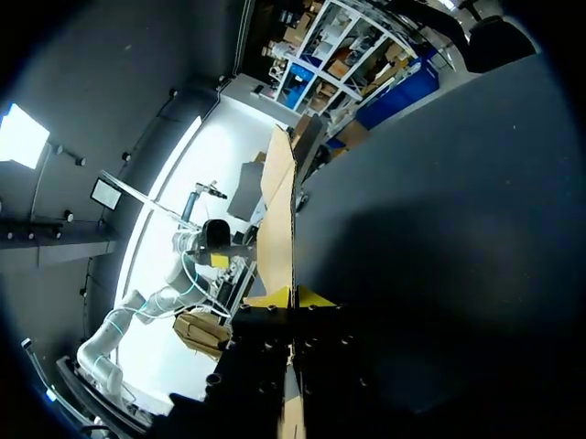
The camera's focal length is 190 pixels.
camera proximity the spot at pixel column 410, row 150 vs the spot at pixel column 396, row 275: The spot at pixel column 396, row 275
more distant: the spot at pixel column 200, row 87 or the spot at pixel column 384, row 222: The spot at pixel column 200, row 87
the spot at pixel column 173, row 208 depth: 2.904 m
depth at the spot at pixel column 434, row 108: 0.218 m
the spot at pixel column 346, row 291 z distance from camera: 0.250 m
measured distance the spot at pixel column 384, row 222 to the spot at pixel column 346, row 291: 0.109 m
